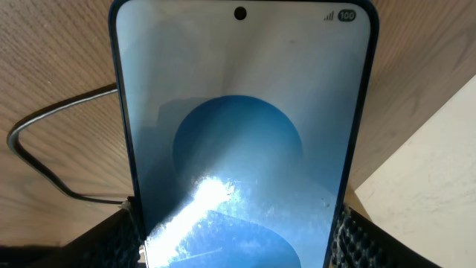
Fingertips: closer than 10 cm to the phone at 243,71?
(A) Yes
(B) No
A
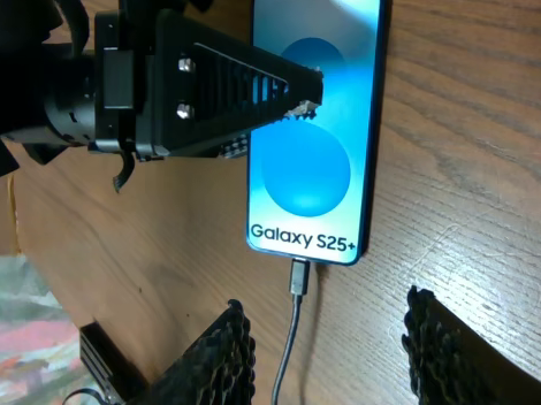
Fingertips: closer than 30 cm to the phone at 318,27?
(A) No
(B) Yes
B
